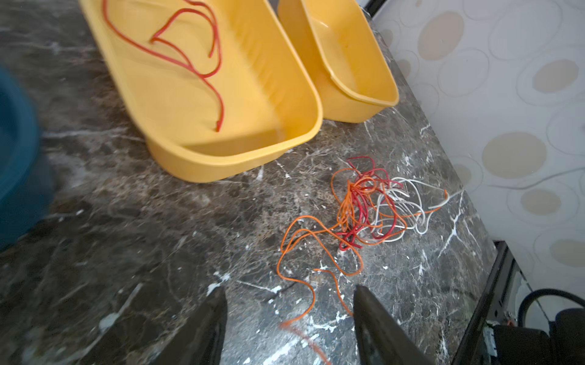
The yellow plastic tray at [263, 84] is located 23.3 cm from the end effector's fingertips.
